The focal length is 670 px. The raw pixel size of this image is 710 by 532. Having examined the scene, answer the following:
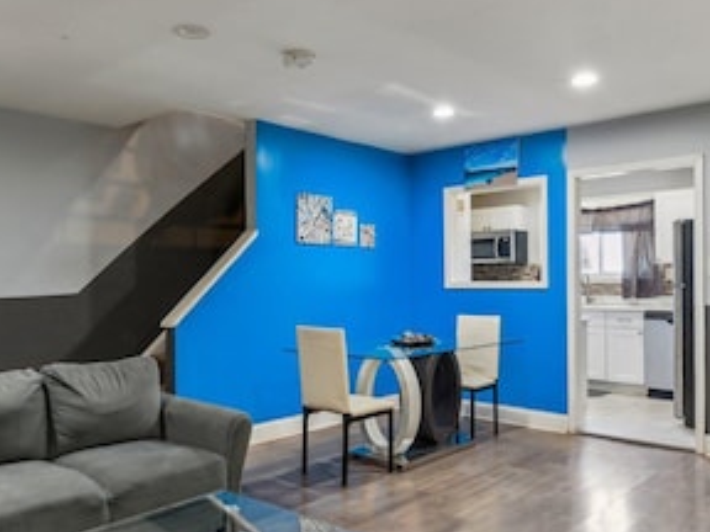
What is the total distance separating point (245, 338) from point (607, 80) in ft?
9.91

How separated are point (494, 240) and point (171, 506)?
4.37 meters

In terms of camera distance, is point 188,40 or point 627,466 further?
point 627,466

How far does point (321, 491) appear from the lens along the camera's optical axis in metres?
3.89

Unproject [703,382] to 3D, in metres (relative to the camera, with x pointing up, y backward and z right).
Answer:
(-0.82, -4.94, 2.41)

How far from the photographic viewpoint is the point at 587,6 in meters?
3.15

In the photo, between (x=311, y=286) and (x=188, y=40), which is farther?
(x=311, y=286)

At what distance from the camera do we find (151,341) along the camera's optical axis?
5687mm

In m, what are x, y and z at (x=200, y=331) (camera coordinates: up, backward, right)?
(-0.47, -4.74, -1.13)

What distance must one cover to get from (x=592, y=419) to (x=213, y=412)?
392 cm

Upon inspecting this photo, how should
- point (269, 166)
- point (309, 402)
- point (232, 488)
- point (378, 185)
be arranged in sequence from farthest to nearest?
point (378, 185), point (269, 166), point (309, 402), point (232, 488)

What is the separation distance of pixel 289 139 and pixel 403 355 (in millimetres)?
2042

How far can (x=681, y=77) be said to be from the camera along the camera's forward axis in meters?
4.34

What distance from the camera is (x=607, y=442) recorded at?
526cm

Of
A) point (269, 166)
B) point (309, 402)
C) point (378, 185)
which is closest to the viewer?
point (309, 402)

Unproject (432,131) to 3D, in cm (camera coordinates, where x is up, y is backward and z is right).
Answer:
(111, -567, 61)

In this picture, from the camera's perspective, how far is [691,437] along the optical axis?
533 centimetres

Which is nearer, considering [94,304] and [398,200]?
[94,304]

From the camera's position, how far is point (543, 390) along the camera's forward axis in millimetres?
5715

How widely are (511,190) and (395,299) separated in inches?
58.6

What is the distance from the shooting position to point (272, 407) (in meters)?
5.26

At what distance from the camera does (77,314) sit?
16.8 feet

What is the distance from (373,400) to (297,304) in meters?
1.27
